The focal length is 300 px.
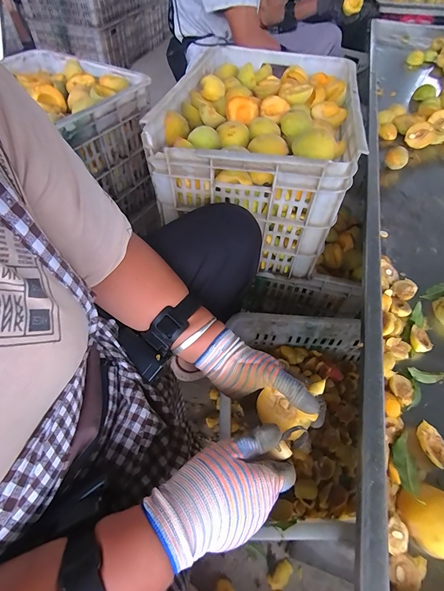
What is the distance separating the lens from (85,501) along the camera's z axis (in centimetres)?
25.6

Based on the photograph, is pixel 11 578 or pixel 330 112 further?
pixel 330 112

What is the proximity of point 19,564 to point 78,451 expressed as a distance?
0.270 ft

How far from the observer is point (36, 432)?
0.659 feet

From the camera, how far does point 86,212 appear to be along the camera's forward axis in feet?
0.894

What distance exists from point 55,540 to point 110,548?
5.0 cm

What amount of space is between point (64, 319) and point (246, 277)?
300mm

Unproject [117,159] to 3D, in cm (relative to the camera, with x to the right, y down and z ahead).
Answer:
(-22.7, -29.5, 64.8)

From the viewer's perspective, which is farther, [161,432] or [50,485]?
[161,432]

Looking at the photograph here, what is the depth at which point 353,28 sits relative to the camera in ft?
3.588

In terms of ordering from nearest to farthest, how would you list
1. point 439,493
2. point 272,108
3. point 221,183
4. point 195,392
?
point 439,493 < point 221,183 < point 272,108 < point 195,392

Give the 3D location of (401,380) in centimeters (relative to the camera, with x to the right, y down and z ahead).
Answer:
(22.5, 10.7, 37.6)

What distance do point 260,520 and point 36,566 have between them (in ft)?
0.572

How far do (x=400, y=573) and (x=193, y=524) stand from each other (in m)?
0.191

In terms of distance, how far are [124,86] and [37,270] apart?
2.017 feet

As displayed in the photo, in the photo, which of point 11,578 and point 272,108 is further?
point 272,108

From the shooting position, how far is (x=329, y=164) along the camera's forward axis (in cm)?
44.6

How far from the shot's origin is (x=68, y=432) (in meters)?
0.274

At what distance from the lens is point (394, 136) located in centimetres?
80.6

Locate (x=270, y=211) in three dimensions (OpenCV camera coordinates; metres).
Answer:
(0.087, -0.151, 0.534)

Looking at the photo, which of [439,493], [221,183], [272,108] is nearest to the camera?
[439,493]

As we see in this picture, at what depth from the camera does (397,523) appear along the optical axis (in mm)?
274

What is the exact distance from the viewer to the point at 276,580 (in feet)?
1.846
